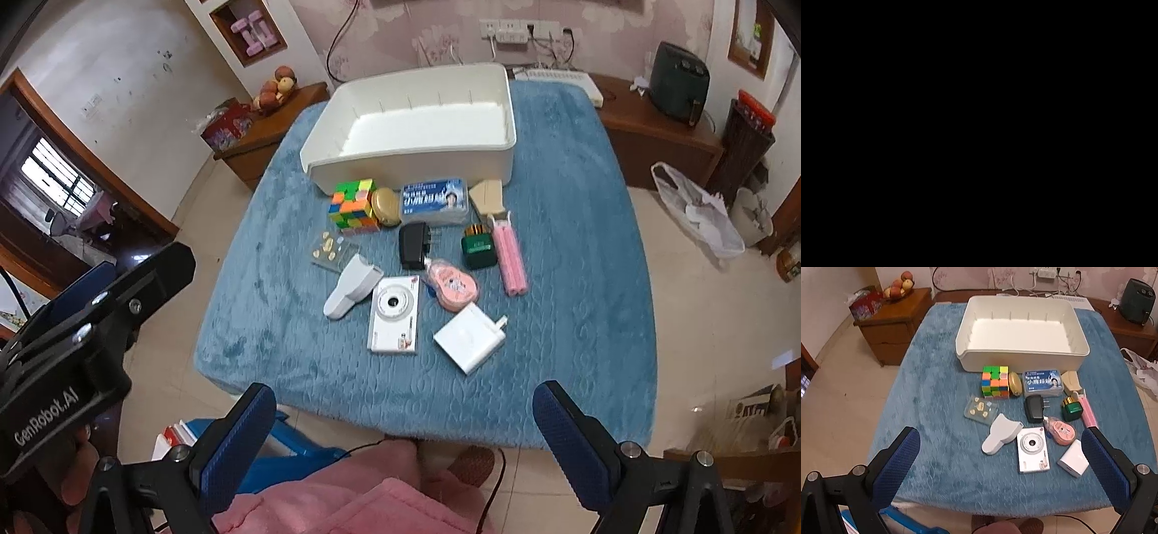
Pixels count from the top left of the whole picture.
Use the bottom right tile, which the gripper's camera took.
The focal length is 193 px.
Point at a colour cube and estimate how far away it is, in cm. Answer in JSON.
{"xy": [995, 380], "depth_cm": 38.4}
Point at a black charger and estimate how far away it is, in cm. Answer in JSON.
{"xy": [1033, 408], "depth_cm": 37.5}
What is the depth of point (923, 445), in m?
0.350
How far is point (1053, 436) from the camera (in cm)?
34.5
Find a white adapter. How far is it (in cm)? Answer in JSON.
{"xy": [1073, 458], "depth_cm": 29.9}
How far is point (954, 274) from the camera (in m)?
1.293
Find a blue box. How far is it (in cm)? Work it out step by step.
Location: (1042, 382)
Endpoints: (1041, 370), (1044, 398)
Size in pixels = sqrt((1044 - 1041)**2 + (398 - 370)**2) = 28 px
Actual size ~ 6.2 cm
Distance from the camera = focal length * actual size / size in pixels = 193 * 6.2 / 28 = 42.7 cm
